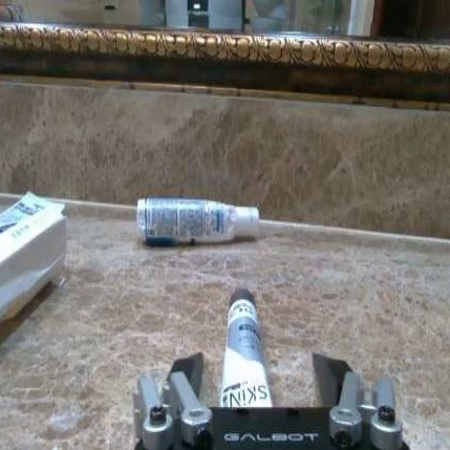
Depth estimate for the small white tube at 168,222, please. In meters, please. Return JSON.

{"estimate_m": 0.386}

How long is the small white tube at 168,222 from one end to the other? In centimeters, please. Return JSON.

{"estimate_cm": 14.1}

